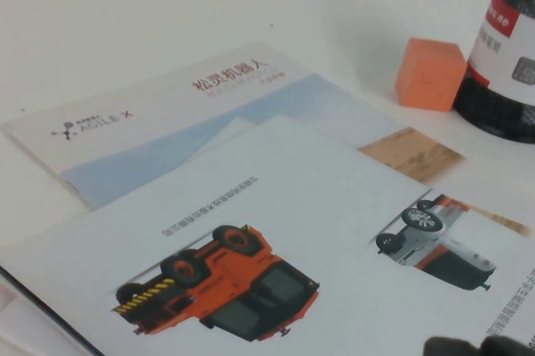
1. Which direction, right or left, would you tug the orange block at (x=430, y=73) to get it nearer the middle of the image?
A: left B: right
A: left
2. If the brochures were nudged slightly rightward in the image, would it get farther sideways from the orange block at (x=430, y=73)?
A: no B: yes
A: no
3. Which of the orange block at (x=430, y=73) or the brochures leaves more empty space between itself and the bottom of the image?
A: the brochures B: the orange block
B: the orange block
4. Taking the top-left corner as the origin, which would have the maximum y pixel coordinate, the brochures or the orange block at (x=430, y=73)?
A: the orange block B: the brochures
B: the brochures
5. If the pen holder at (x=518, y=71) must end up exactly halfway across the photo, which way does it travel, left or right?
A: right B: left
B: left
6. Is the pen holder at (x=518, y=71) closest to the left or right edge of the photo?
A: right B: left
A: right
